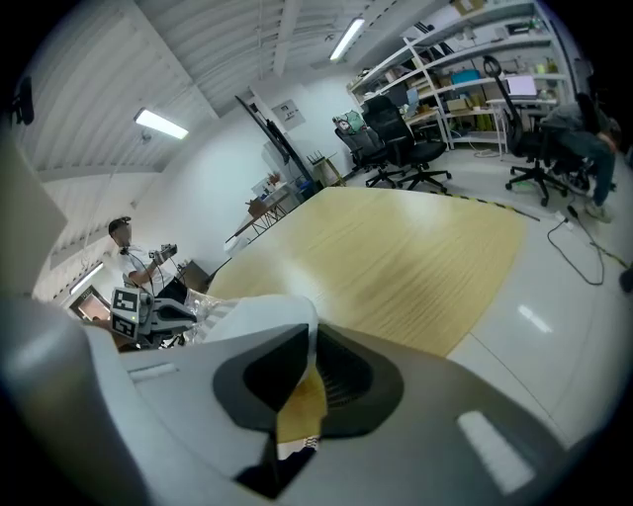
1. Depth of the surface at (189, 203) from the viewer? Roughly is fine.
260 cm
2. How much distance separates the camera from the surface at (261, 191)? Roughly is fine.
213 cm
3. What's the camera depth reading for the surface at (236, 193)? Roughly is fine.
284 cm
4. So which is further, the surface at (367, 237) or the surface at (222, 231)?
the surface at (222, 231)
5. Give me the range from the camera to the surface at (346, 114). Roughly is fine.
166 cm
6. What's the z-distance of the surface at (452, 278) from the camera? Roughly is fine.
11 cm
